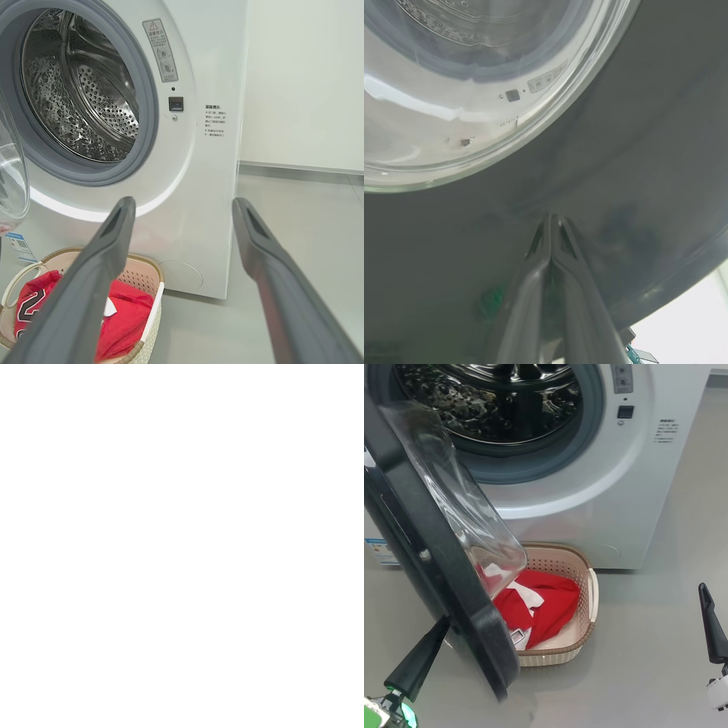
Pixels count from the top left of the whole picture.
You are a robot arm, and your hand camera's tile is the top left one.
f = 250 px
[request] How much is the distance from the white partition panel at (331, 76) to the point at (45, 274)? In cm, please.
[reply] Just about 94.2cm.
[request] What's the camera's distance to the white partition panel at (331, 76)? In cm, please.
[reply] The white partition panel at (331, 76) sits about 77.6cm away.
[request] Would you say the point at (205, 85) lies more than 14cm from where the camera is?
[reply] yes
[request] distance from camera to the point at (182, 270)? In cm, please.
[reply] It's 50.9cm away.
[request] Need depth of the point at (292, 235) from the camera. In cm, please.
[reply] I'd say 73.8cm.
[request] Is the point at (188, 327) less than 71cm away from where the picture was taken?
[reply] yes
